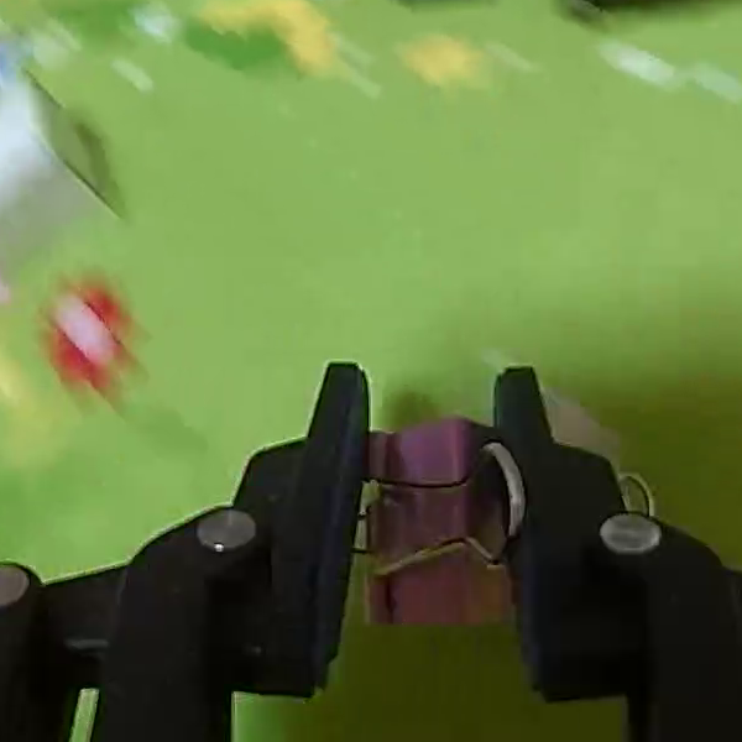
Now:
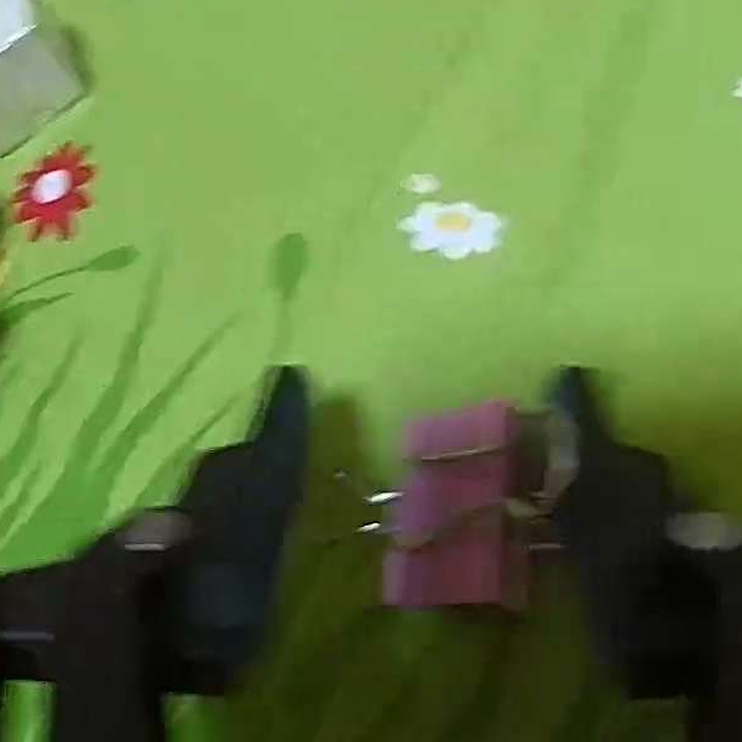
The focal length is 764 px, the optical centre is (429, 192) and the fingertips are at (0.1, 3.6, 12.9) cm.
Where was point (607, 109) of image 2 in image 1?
[714, 289]
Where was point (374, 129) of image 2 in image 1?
[446, 287]
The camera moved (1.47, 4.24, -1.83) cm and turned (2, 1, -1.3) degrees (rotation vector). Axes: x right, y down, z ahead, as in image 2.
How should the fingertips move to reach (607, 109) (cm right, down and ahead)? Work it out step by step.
Match in image 1: (714, 289)
Lens distortion: noticeable, but triangulation still works here
With the camera's turn undone = (714, 289) rotated by (-2, -1, 1.3) degrees = (698, 322)
Parallax in y = 322 − 109 = 213 px
Pixels from centre = 322 − 192 = 130 px
Depth = (focal length × move down − pixels from centre × move ahead) / parallax = (764 × 4.24 − 130 × (-1.83)) / 213 = (3239.36 − (-237.9)) / 213 = 3477.26 / 213 = 16.3 cm
Right of the camera = (x − centre x) × depth / focal length = (607 − 429) × 16.3 / 764 = 3.8 cm
Down from the camera = (y − centre y) × depth / focal length = (109 − 192) × 16.3 / 764 = -1.8 cm
From the fingertips = (right, down, depth) − fingertips = (3.8, -1.8, 16.3) − (0.1, 3.6, 12.9) = (3.7, -5.4, 3.4) cm
Between the fingers? no
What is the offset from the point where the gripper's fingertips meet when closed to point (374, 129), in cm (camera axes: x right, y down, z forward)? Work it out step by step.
Match in image 1: (446, 287)
Lens distortion: small
With the camera's turn undone = (446, 287) rotated by (-2, -1, 1.3) degrees = (430, 314)
Parallax in y = 314 − 129 = 185 px
Pixels from centre = 314 − 192 = 122 px
Depth = (focal length × move down − pixels from centre × move ahead) / parallax = (764 × 4.24 − 122 × (-1.83)) / 185 = (3239.36 − (-223.26)) / 185 = 3462.62 / 185 = 18.7 cm
Right of the camera = (x − centre x) × depth / focal length = (374 − 429) × 18.7 / 764 = -1.3 cm
Down from the camera = (y − centre y) × depth / focal length = (129 − 192) × 18.7 / 764 = -1.5 cm
From the fingertips = (right, down, depth) − fingertips = (-1.3, -1.5, 18.7) − (0.1, 3.6, 12.9) = (-1.4, -5.1, 5.8) cm
Between the fingers? no
